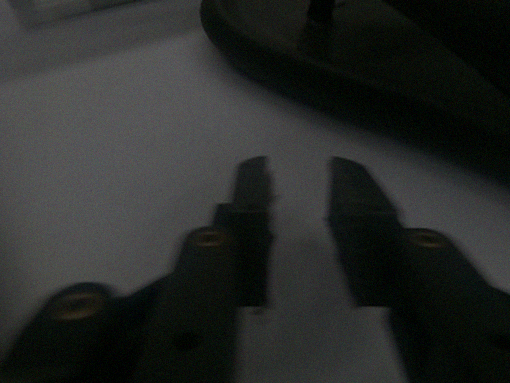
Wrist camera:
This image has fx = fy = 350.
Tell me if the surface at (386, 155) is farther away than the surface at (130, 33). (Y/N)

N

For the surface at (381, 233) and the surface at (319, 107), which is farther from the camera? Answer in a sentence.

The surface at (319, 107) is the more distant one.

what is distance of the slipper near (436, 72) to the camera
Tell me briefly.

Close to 13.9 centimetres.

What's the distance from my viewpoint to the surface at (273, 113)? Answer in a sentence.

It's 15.2 centimetres away.

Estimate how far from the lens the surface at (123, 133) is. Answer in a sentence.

The depth is 14.8 centimetres.

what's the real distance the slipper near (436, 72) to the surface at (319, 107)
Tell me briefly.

5.0 centimetres or so.

